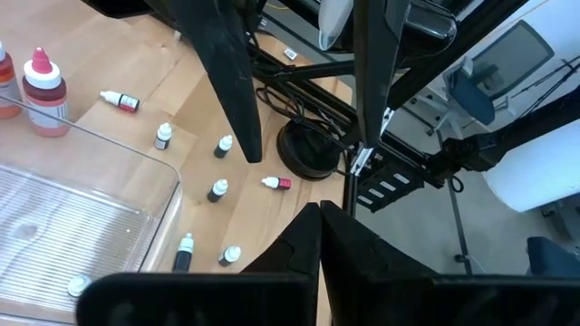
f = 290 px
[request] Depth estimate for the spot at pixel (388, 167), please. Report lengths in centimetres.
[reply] About 72.4 centimetres from the camera.
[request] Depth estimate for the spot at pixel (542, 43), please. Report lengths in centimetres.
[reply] About 257.9 centimetres from the camera.
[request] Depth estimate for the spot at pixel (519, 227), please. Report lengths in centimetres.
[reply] About 270.5 centimetres from the camera.
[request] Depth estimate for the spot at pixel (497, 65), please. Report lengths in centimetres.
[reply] About 280.1 centimetres from the camera.
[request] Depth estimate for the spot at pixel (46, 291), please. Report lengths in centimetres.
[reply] About 28.5 centimetres from the camera.
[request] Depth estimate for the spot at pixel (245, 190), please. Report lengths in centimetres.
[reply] About 46.0 centimetres from the camera.
